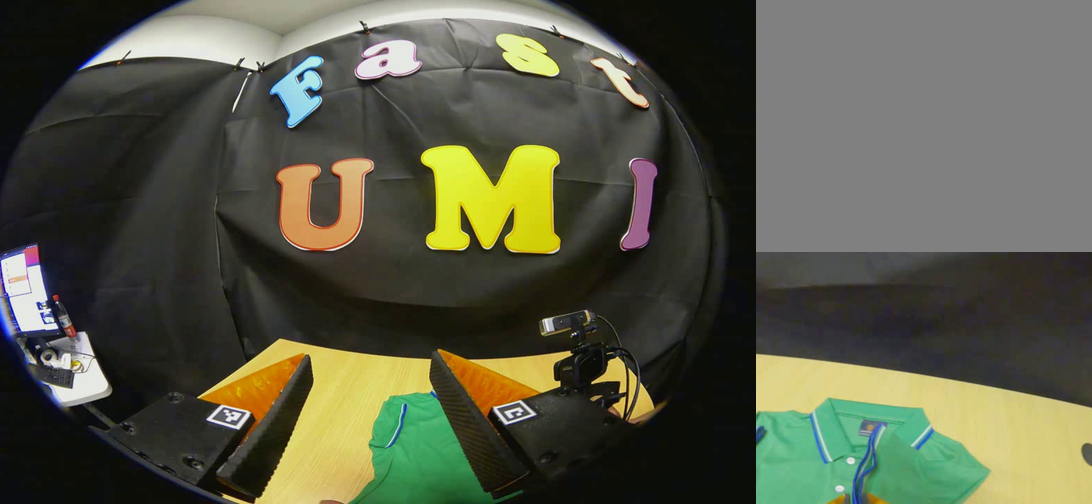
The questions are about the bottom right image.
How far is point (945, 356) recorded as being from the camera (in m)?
0.432

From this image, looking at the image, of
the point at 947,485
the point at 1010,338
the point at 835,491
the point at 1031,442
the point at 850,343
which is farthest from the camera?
the point at 850,343

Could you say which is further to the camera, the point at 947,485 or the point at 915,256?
the point at 915,256

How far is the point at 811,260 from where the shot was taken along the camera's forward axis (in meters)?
0.337

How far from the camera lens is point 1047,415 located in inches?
14.14

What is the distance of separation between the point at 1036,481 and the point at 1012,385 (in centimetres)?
23.2

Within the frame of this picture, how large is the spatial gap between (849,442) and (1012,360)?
0.329 m

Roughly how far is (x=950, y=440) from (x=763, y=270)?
0.544 meters

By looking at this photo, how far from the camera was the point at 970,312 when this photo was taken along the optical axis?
1.194 feet

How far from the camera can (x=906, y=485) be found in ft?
0.681

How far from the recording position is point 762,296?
1.304 feet

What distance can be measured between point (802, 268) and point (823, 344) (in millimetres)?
212

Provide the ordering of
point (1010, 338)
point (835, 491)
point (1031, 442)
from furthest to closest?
point (1010, 338), point (1031, 442), point (835, 491)

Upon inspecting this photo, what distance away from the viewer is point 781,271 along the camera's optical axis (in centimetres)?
35.3

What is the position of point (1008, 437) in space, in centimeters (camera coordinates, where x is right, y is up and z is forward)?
(13.3, -9.3, 30.3)

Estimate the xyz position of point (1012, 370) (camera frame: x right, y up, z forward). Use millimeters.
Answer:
(176, 21, 411)

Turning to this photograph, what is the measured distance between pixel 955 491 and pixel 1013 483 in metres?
0.084

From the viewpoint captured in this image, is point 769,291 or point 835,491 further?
point 769,291

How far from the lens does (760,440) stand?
0.747ft

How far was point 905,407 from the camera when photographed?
1.056ft

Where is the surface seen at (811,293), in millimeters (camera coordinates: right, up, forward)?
(-216, 209, 386)

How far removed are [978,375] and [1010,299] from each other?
18.2 centimetres

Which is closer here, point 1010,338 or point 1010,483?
point 1010,483
